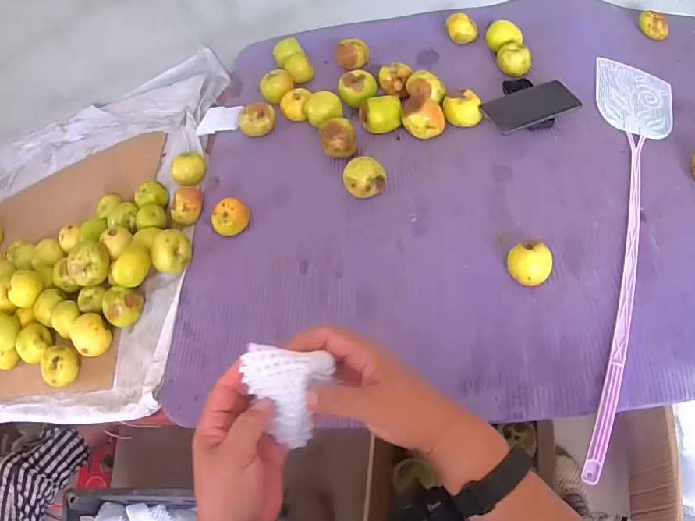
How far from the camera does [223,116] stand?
2.849 ft

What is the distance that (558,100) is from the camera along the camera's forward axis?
663 mm

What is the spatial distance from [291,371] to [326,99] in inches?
21.67

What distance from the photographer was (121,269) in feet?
2.124

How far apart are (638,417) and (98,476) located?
1.143m

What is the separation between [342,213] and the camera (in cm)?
68.7

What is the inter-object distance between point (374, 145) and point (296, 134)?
0.149m

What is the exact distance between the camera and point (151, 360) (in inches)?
24.71

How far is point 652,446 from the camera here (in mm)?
592

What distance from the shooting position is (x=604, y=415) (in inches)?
17.01

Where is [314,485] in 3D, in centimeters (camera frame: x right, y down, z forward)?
(-6.3, 45.0, 88.5)

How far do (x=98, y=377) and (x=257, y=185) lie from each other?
39.6cm

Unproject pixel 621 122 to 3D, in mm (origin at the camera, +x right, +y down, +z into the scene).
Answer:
(435, -235, 655)

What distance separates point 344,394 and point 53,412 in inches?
22.18

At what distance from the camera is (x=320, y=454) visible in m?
0.910

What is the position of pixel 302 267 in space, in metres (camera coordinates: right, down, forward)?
(-0.061, 0.010, 0.647)

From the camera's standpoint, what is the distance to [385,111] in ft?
2.334
